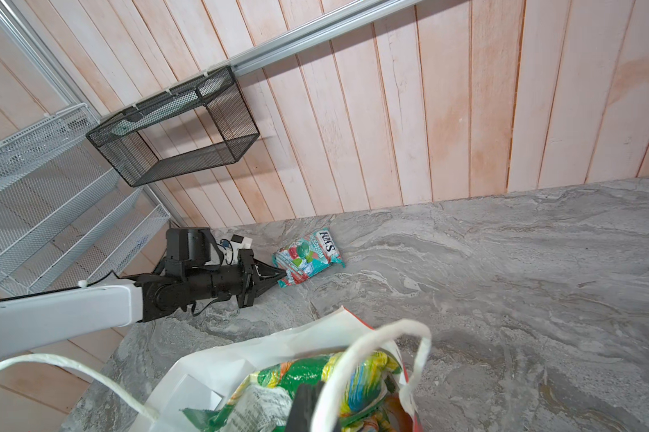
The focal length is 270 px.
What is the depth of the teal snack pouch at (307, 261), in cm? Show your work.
True size: about 9.2 cm
Opposite edges: (299, 238), (312, 275)
Size in pixels = sqrt((312 - 299)^2 + (275 - 238)^2) = 39 px
Distance from the camera = focal length * true size / size in pixels = 270 * 9.2 / 39 = 63.7 cm
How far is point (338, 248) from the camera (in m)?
0.626
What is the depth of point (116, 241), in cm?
75.3
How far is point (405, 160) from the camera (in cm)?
58.1
